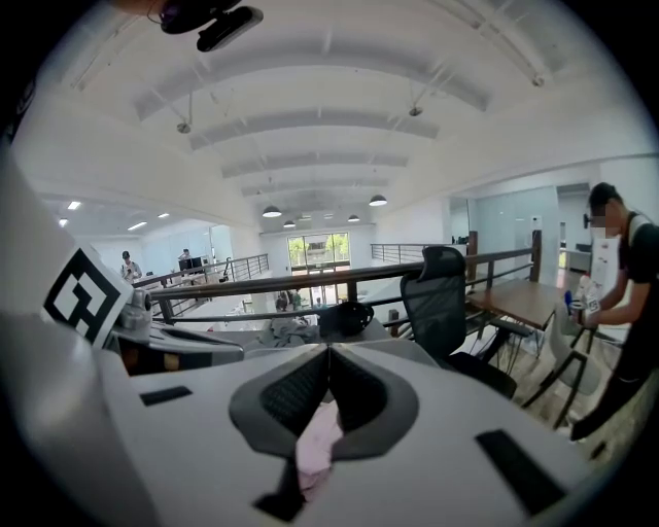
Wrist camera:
Prompt: The point at (x=411, y=168) is it farther from camera than the point at (x=332, y=144)? (Y/N)
Response: Y

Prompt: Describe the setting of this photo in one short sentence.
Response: It is an upper level of a bright, open indoor workspace with a high curved ceiling.

Prompt: Give the range difference of the point at (x=460, y=202) relative to the black office chair at (x=443, y=300). Round it.
Response: 9 feet

Prompt: How much distance lies between the point at (x=315, y=143) and the point at (x=188, y=231), point to point? Round it.
Response: 16 feet

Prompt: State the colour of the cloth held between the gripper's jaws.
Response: Pale pink

Prompt: Estimate the distance that separates the railing at (x=310, y=283) and the point at (x=411, y=168). Round it.
Response: 16 feet

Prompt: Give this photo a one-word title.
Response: Office

